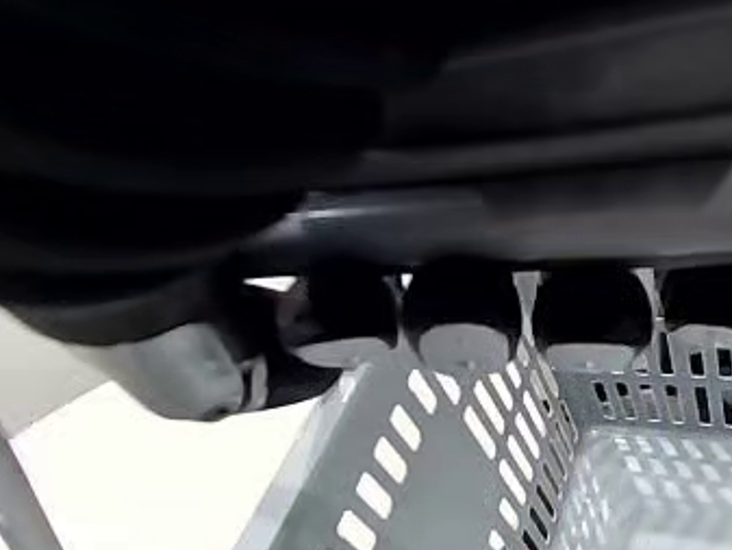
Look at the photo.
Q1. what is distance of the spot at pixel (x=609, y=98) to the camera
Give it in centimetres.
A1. ~6.2 centimetres

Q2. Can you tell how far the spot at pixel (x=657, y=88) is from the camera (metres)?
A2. ~0.060 metres

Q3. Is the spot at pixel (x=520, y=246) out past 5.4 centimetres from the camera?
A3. Yes

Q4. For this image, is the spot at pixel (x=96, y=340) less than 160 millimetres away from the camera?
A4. Yes

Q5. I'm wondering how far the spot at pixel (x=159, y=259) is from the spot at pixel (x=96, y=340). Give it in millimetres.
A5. ~19 millimetres

